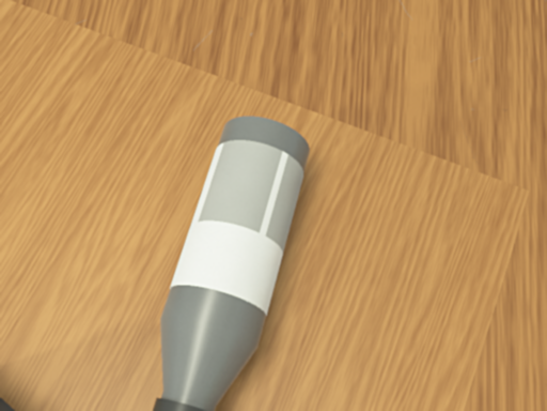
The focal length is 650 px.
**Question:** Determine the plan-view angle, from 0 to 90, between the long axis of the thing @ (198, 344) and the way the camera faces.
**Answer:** 15 deg

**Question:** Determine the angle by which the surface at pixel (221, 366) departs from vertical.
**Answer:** 45 deg

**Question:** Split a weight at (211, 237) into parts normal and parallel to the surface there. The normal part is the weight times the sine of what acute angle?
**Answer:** 69 deg

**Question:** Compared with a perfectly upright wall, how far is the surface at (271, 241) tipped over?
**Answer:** 38 deg

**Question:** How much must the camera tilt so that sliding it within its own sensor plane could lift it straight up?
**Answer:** 66 deg

